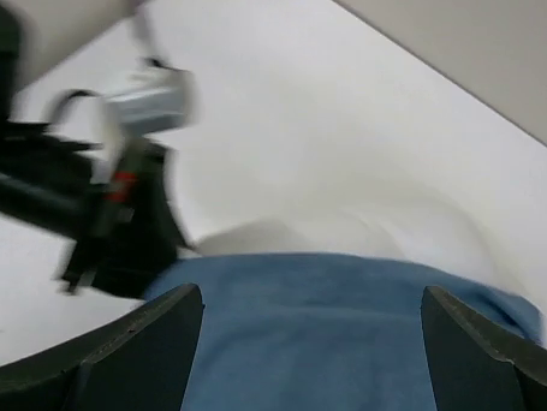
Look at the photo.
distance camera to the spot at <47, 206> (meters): 0.30
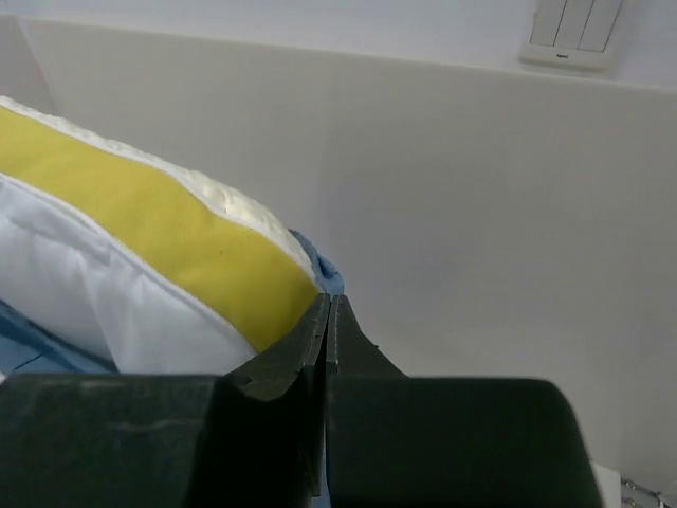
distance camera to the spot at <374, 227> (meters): 0.60
